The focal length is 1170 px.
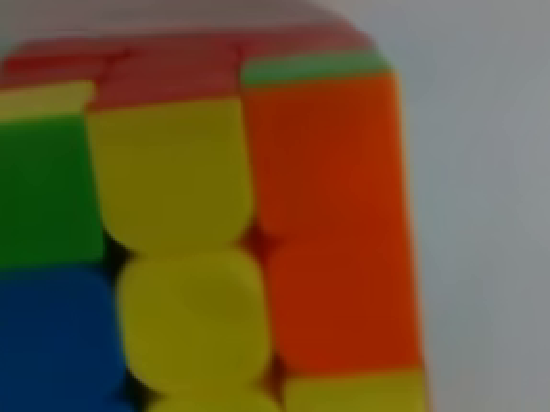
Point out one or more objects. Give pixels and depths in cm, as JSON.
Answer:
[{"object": "cube", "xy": [192, 305], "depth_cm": 14.0}]

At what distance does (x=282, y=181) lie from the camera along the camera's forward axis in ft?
0.450

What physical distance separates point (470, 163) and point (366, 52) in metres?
0.052

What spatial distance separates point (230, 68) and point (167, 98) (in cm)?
1.7

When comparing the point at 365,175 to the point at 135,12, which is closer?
the point at 365,175

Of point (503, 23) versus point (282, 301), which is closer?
point (282, 301)

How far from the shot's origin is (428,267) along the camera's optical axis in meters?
0.201

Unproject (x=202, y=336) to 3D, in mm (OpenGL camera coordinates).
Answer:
(-9, -16, -142)

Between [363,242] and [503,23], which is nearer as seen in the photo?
[363,242]

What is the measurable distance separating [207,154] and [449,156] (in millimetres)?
71

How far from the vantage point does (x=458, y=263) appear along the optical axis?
0.201 meters

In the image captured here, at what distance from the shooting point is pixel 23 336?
0.458 ft

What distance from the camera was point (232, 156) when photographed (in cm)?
13.6

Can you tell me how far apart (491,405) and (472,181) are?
0.041m

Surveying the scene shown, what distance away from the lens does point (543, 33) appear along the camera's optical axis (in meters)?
0.192

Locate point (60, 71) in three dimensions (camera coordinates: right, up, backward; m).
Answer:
(-0.029, 0.018, -0.160)

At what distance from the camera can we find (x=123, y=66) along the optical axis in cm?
16.1

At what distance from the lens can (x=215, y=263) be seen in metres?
0.139
